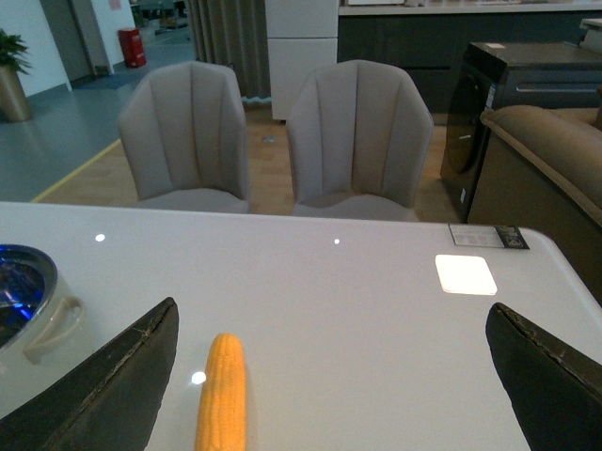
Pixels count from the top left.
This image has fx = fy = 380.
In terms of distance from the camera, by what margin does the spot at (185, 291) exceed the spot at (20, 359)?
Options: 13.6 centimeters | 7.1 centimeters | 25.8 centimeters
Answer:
25.8 centimeters
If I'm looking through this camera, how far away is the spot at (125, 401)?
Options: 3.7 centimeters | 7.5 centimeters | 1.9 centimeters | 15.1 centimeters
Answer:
7.5 centimeters
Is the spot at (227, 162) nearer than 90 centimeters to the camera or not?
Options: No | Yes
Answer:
No
